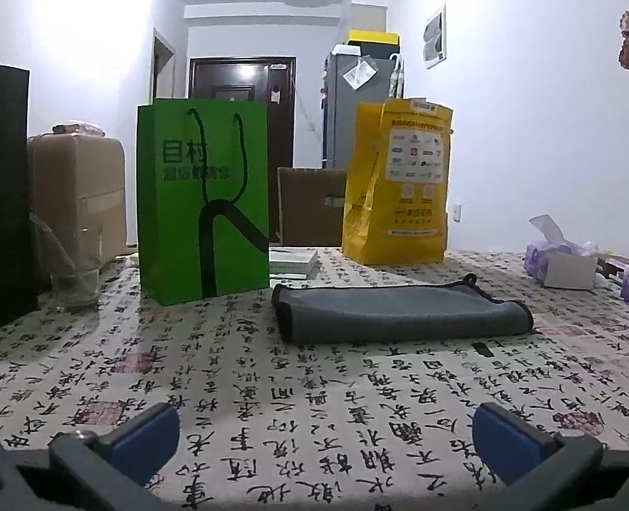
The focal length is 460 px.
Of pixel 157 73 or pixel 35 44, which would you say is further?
pixel 157 73

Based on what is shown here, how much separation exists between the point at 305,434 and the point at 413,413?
8.6 centimetres

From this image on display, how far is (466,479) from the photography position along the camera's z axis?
0.793 ft

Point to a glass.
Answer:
(74, 272)

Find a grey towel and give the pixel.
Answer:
(400, 310)

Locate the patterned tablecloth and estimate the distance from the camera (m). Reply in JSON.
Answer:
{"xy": [330, 413], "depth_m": 0.326}

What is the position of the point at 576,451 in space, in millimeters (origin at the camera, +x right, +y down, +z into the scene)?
(55, 40, 78)

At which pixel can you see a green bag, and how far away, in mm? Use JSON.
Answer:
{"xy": [202, 196], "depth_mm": 583}

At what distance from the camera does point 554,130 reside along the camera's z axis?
4.406ft

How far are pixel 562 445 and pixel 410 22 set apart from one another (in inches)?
133.87

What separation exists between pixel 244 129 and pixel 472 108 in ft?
5.673

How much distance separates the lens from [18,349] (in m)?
0.404

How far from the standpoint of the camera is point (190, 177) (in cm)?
56.9

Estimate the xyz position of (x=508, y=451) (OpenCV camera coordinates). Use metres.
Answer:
(0.053, 0.052, 0.109)

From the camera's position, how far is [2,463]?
67mm

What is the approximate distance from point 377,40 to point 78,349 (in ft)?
11.355

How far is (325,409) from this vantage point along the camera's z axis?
331 millimetres

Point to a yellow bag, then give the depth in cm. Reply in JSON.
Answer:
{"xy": [397, 185], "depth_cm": 79.4}

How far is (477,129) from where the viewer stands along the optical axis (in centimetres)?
197.3

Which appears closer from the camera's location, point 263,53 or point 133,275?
point 133,275

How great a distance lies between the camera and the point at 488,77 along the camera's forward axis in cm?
182.2

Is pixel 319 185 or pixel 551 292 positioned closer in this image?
pixel 551 292
